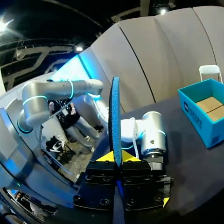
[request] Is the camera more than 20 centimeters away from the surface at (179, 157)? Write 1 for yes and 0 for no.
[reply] 1
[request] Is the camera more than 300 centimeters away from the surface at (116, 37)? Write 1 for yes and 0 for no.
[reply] 0
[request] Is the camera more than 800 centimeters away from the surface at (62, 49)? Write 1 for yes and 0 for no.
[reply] 0
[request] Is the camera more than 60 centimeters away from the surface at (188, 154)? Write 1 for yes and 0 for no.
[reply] 0
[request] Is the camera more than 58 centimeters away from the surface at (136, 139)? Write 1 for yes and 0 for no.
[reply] 0
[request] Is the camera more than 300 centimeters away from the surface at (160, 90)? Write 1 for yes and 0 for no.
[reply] 0
